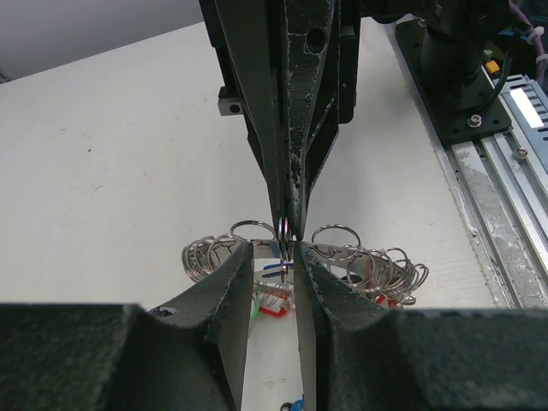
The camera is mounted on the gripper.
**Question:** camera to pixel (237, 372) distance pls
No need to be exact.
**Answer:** Looking through the camera, pixel (237, 372) is about 9 centimetres away.

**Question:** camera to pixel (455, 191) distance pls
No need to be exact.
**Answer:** Looking through the camera, pixel (455, 191) is about 33 centimetres away.

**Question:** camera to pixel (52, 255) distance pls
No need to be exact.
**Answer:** Looking through the camera, pixel (52, 255) is about 41 centimetres away.

